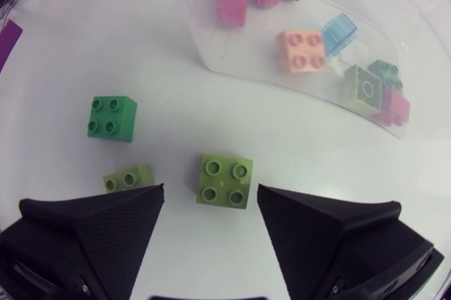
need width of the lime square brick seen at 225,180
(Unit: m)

0.031 m.

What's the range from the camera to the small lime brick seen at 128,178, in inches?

4.6 in.

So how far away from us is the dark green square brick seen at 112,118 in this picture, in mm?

120 mm.

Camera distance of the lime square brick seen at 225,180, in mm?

112 mm.

